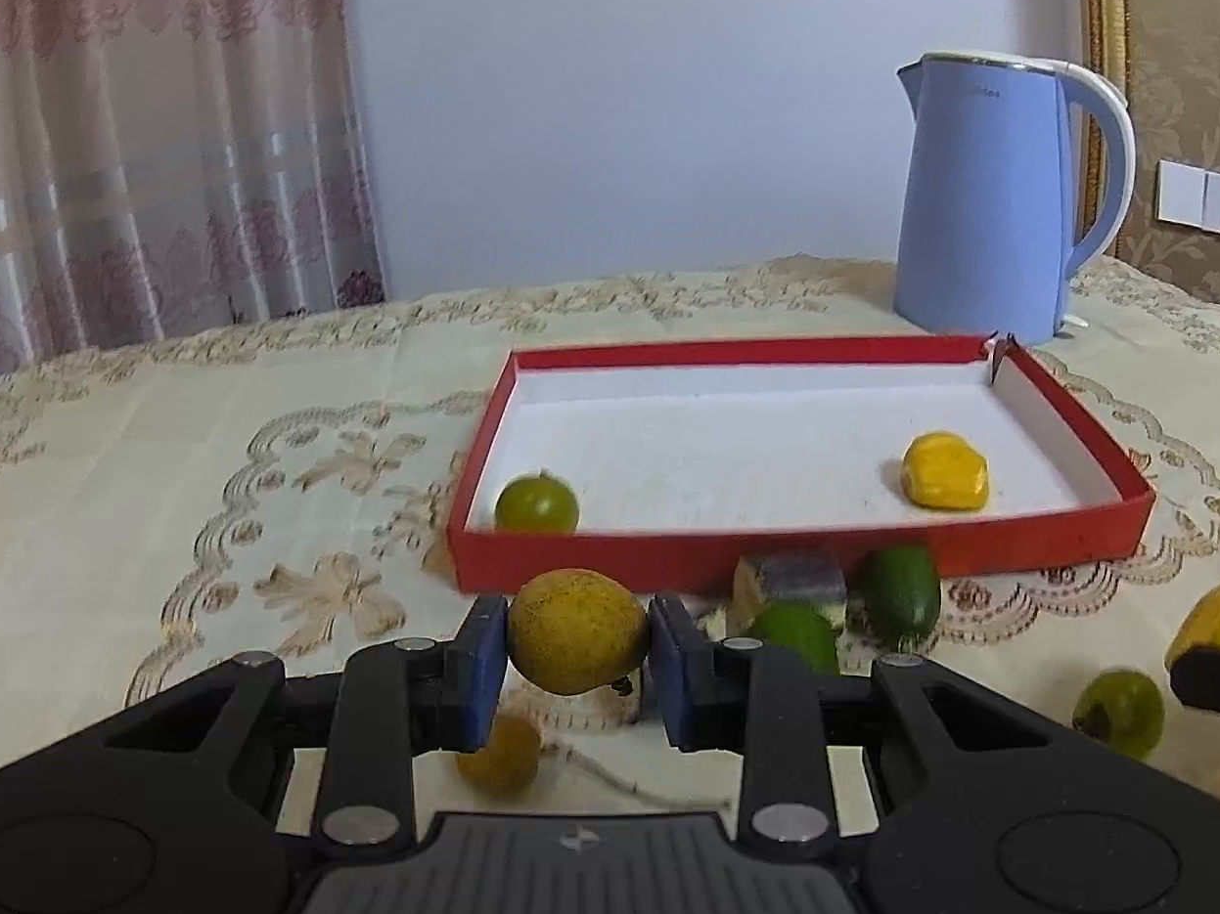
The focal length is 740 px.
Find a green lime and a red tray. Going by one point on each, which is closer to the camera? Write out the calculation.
Green lime: pixel (537, 505), depth: about 29.8 cm
Red tray: pixel (714, 561), depth: about 26.9 cm
Compare the depths: 26.9 < 29.8
Answer: red tray
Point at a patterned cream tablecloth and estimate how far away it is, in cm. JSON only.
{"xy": [144, 469], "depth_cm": 40.2}
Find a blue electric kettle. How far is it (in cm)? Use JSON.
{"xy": [990, 200], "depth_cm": 47.3}
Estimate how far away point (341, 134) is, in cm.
123.9
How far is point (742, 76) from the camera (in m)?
1.06
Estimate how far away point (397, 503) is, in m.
0.36
